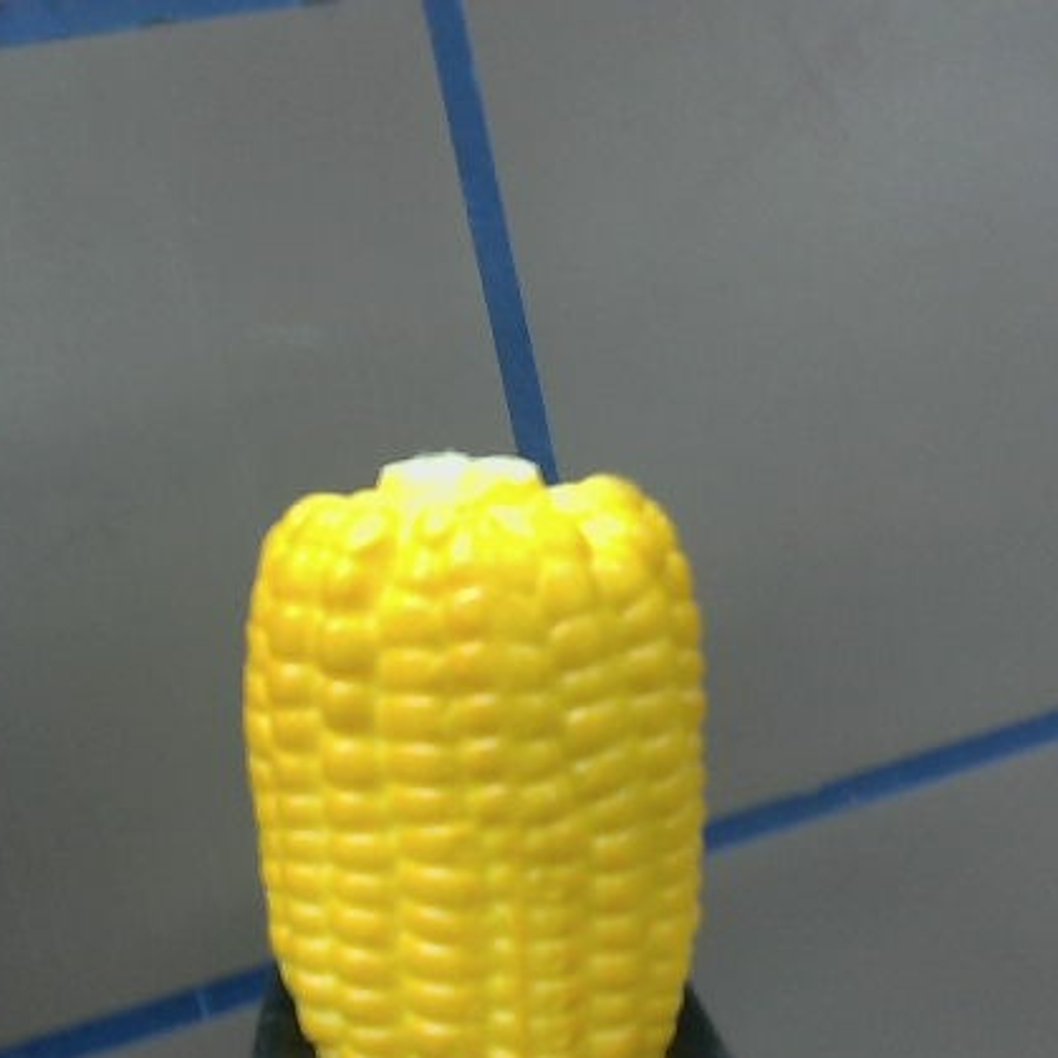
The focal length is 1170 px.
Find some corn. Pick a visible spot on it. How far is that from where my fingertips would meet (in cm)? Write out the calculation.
Where the fingertips would meet: pixel (470, 1029), depth ≈ 16.0 cm
Corn: pixel (478, 705), depth ≈ 11.2 cm
Forward = object depth − fingertip depth = 11.2 − 16.0 = -4.8 cm
Right of the fingertips ≈ -0.3 cm
Down from the fingertips ≈ -4.9 cm
Straight-line distance = √(forward² + right² + down²) = √((-4.8)² + (-0.3)² + (-4.9)²) = 6.9 cm
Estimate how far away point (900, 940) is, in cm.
34.2
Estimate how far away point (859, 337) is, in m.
0.323
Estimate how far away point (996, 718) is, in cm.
34.4
